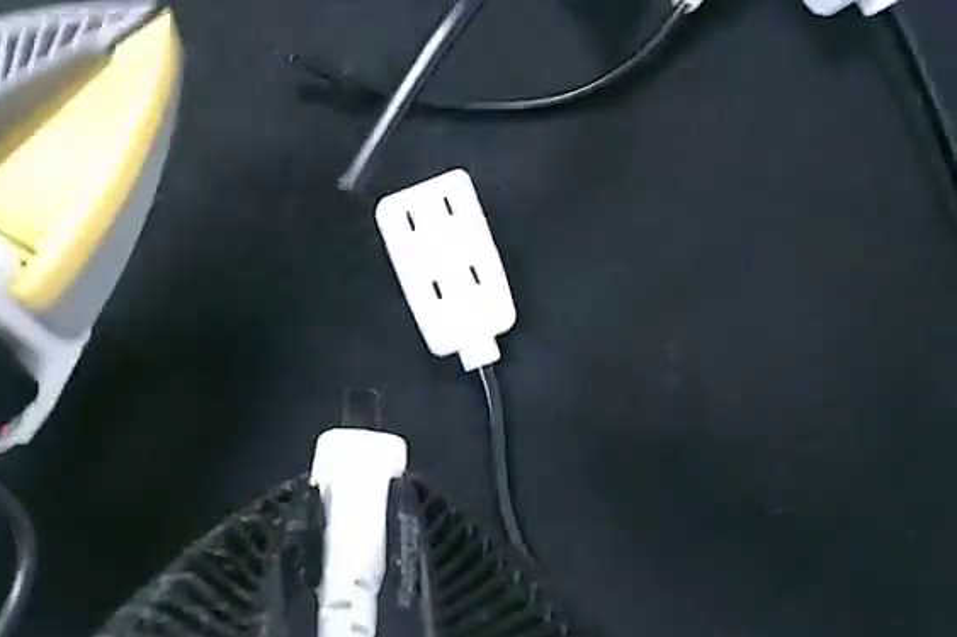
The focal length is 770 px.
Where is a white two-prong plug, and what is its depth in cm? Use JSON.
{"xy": [352, 552], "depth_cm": 12.8}
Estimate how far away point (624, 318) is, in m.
0.248
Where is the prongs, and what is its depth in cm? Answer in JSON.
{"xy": [364, 405], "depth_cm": 14.9}
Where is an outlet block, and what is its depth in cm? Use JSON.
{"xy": [449, 264], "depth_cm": 22.3}
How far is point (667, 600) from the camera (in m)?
0.257
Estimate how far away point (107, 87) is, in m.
0.158
